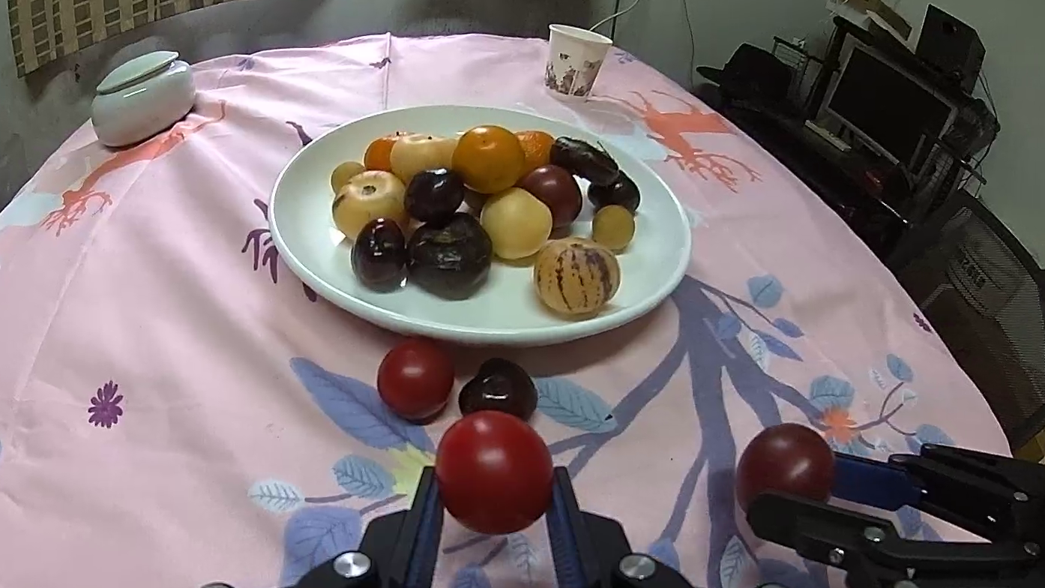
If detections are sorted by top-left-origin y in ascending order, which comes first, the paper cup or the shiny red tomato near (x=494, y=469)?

the paper cup

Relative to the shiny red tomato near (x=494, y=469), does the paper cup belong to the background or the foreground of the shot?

the background

